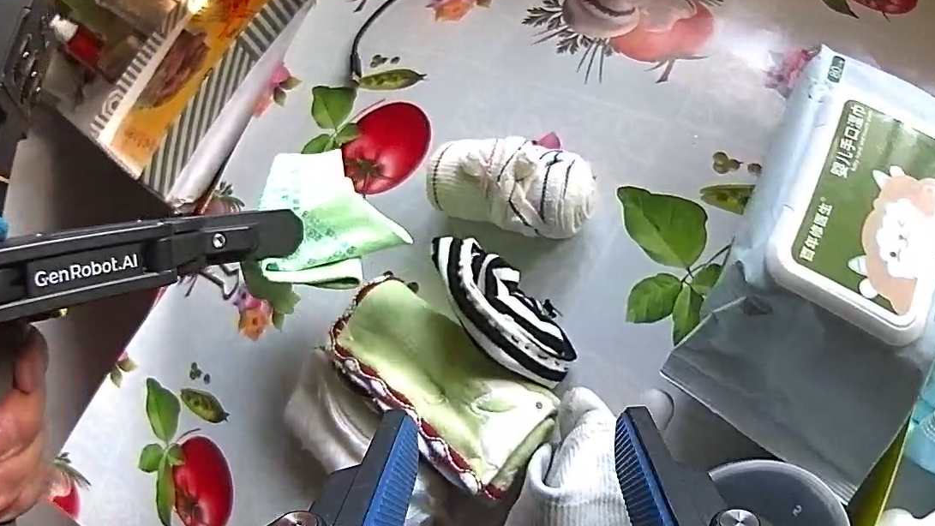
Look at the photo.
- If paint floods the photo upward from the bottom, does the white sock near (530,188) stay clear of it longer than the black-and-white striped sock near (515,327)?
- yes
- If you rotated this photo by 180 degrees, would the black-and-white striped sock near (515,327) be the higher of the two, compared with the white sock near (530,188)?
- yes
